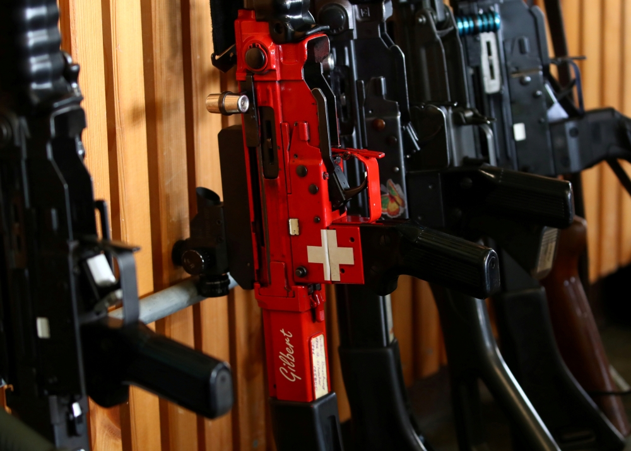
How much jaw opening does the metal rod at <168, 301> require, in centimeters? 2.4 centimeters.
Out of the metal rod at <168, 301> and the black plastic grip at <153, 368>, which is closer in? The black plastic grip.
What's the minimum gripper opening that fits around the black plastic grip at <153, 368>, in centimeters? 4.0 centimeters.
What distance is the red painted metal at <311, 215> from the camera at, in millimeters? 1017 millimeters.
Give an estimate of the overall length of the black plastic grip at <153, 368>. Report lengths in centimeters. 11.2 centimeters.
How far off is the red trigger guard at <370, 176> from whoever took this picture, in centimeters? 101.4 centimeters.
